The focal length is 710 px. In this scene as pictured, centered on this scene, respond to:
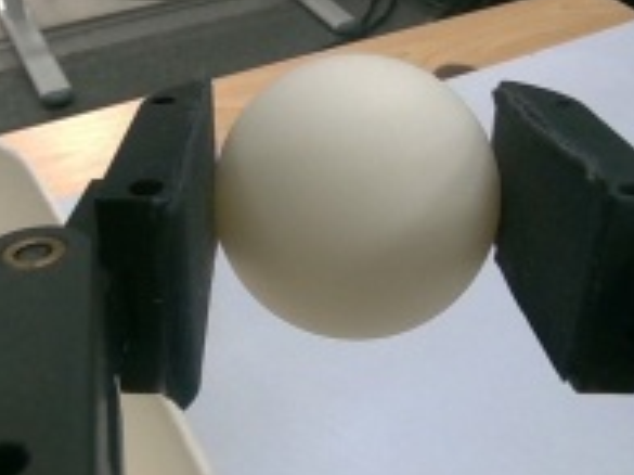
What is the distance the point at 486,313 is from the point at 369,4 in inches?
73.22

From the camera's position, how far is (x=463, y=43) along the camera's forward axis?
2.029 ft

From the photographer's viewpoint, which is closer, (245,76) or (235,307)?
(235,307)

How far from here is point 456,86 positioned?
0.53 meters

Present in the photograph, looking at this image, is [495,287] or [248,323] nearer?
[248,323]

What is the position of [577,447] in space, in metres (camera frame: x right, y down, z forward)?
(0.117, 0.094, 0.323)

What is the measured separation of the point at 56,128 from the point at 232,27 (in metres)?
1.53

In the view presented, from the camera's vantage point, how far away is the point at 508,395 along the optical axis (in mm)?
338

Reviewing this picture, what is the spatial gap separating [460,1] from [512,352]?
1.53 meters

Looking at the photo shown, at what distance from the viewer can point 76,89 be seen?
164.1 cm

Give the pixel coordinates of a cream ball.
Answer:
(359, 196)

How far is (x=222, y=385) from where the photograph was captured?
12.78 inches

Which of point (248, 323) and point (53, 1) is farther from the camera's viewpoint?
point (53, 1)

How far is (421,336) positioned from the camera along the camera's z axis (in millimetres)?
358

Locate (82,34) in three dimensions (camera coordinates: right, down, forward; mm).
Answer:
(-615, -533, 1815)

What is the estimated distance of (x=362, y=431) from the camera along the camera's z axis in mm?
316

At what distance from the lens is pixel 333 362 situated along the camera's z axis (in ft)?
1.12

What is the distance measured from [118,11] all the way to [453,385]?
184.1 centimetres
